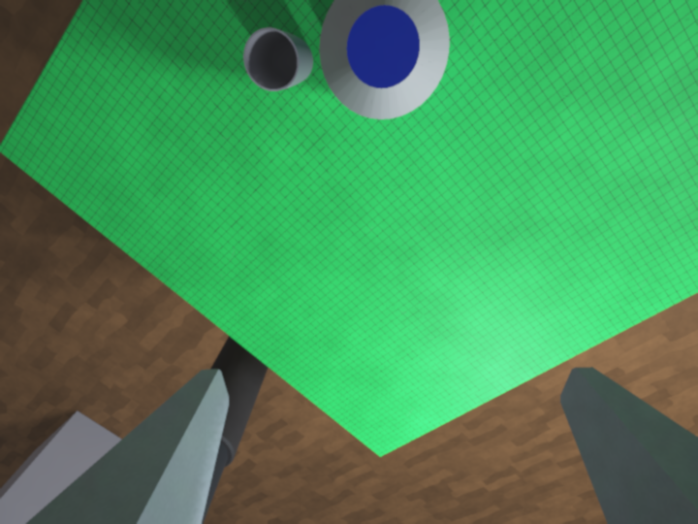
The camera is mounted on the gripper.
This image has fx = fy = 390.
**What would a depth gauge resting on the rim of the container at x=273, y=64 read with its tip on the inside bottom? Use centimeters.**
6.6

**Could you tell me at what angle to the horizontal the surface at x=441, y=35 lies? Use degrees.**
58

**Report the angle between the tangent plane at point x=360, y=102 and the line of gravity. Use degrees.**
32

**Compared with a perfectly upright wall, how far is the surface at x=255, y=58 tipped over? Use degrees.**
1

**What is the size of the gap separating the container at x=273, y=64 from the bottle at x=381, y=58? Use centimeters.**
2.2

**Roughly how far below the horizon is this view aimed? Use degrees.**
62

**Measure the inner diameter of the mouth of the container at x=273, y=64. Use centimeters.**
3.5

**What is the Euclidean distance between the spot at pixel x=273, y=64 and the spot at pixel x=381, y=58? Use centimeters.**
19.4

